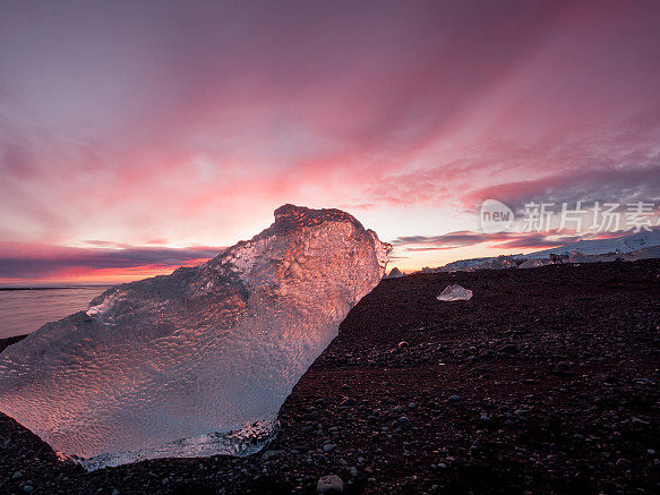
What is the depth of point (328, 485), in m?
2.641
